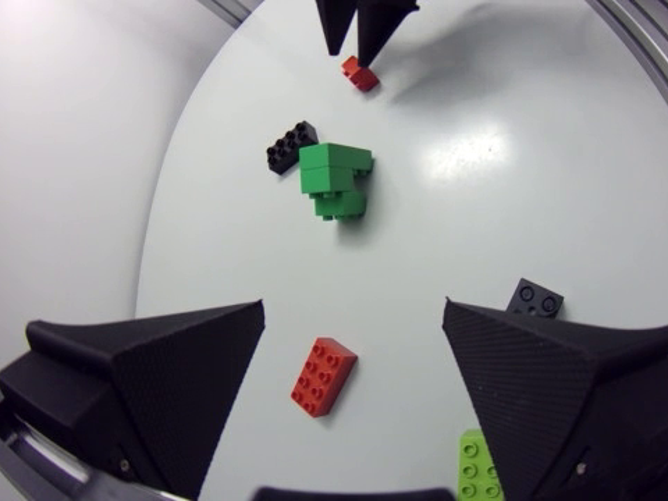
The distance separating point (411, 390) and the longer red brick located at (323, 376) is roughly 2.7 in.
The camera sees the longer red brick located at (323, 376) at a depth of 9.4 in.
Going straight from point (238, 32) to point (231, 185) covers 22.0 in.
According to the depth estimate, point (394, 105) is 11.3 in from the camera.
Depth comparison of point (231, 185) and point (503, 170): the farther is point (231, 185).
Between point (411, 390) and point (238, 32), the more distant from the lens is point (238, 32).
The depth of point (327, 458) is 9.3 in.
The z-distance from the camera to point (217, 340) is 3.3 in.
